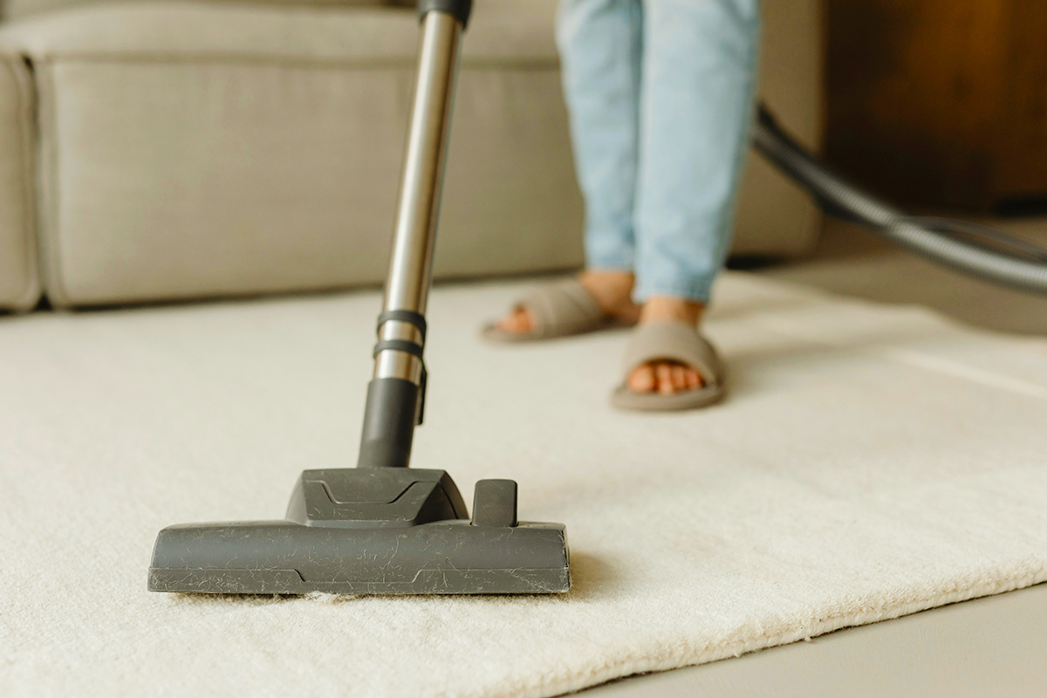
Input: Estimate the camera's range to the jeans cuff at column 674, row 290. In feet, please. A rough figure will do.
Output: 6 feet
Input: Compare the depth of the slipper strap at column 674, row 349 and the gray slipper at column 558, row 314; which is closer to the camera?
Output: the slipper strap
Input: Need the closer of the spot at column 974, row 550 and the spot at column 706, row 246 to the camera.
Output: the spot at column 974, row 550
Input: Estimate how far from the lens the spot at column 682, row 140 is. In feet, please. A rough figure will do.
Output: 6 feet
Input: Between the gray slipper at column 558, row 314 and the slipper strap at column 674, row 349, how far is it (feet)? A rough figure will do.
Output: 1 foot
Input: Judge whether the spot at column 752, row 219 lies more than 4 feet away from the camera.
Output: yep
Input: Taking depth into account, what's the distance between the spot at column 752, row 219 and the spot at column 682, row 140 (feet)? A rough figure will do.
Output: 3 feet
